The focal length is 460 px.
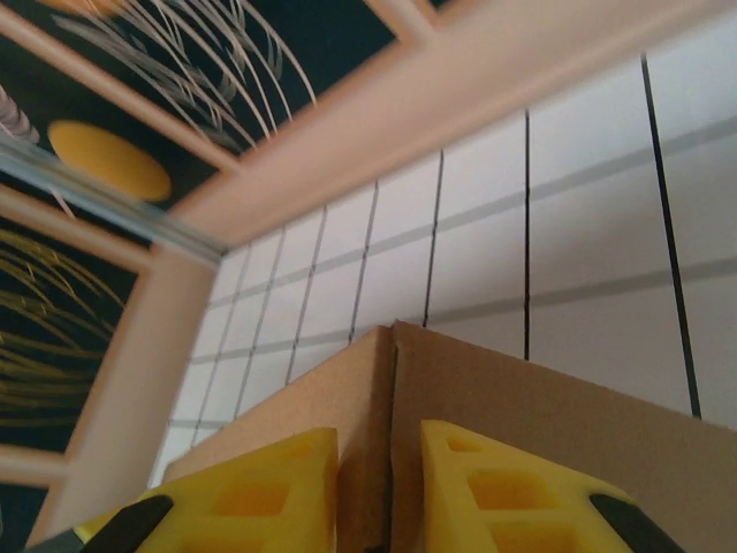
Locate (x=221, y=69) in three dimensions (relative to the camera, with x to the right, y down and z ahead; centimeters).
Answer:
(-16.3, -23.5, 50.2)

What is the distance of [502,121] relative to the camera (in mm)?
453

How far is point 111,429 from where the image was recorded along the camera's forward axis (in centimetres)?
71.5

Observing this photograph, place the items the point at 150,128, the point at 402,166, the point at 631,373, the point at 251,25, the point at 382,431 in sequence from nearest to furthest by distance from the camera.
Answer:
the point at 382,431 → the point at 631,373 → the point at 251,25 → the point at 402,166 → the point at 150,128

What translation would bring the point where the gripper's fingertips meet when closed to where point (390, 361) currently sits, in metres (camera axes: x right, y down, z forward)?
(0.003, -0.017, 0.008)

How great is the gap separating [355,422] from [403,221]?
42.0 centimetres

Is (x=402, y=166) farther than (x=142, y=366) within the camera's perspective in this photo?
No

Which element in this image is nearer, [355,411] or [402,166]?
[355,411]

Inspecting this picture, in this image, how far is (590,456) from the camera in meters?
0.115

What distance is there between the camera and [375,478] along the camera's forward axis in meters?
0.081

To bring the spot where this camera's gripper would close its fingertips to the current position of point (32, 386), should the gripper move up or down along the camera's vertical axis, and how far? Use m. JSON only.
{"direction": "down", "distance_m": 0.121}

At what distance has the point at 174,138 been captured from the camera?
62.5 centimetres

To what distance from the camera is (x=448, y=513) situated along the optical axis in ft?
0.197

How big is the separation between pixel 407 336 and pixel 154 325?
79.2 centimetres

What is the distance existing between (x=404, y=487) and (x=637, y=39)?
437 millimetres

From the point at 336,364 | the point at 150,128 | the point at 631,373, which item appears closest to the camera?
the point at 336,364

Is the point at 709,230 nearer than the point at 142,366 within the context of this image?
Yes

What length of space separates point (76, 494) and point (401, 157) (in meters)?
0.676

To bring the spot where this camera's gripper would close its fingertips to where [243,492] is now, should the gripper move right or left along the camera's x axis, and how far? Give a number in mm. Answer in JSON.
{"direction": "left", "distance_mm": 21}

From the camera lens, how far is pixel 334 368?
0.117m

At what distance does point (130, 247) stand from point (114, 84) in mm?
327

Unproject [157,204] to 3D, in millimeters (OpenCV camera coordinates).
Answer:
(-369, -134, 792)

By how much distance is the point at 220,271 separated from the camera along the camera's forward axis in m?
0.829

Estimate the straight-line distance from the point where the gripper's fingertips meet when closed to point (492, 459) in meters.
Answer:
0.027

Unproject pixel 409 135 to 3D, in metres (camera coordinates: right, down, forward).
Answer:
(0.049, -0.173, 0.540)

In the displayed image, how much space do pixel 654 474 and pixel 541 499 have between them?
0.266 ft

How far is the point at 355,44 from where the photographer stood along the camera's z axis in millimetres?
445
